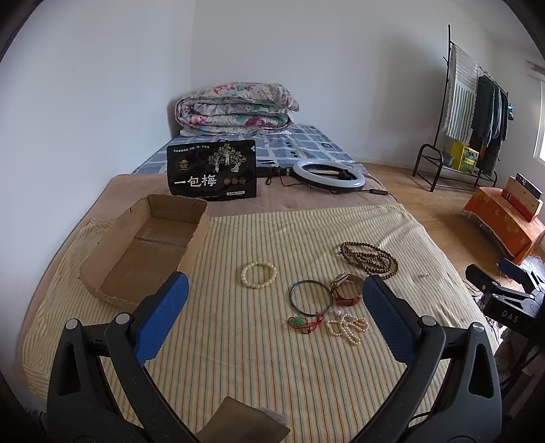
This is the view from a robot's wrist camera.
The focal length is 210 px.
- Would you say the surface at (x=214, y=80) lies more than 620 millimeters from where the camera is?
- Yes
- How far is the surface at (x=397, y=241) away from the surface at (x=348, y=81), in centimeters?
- That's roughly 161.8 centimeters.
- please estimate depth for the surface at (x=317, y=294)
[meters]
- Maybe 0.324 meters.
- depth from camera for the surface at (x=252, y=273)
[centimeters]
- The surface at (x=252, y=273) sits about 35.4 centimeters away.
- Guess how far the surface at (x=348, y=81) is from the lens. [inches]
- That's 57.3 inches.
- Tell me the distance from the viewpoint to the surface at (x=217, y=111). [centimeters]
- The depth is 111.4 centimeters.
